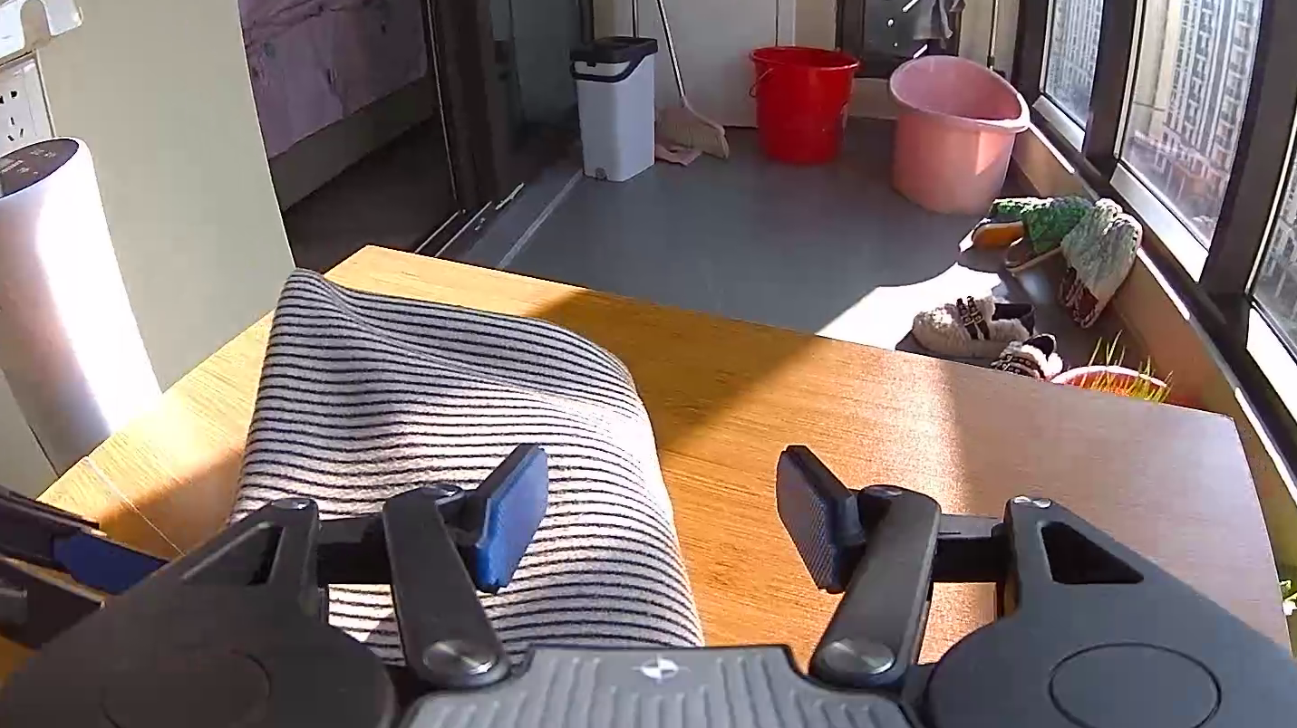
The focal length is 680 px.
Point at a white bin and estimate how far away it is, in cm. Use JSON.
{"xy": [613, 69], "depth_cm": 173.4}
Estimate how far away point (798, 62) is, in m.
2.061
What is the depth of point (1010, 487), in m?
0.266
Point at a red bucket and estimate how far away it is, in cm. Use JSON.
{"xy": [804, 85], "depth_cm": 187.7}
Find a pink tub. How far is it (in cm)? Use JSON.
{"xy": [945, 93], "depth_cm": 186.6}
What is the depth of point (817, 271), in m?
1.510
